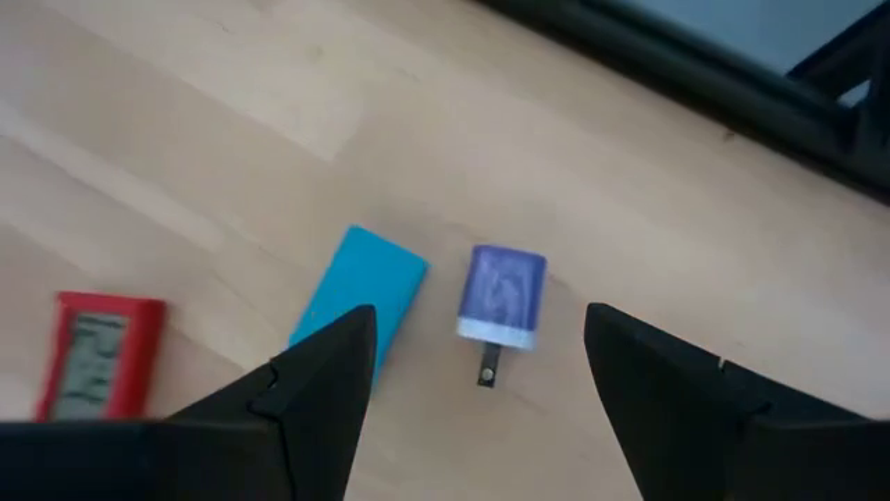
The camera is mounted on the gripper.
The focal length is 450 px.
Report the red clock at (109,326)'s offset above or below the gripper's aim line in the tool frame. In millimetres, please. The gripper should go 33 mm down.
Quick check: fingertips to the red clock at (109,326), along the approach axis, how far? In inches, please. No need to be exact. 2 in from the fingertips.
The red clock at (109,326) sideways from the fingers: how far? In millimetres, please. Looks like 140 mm left.
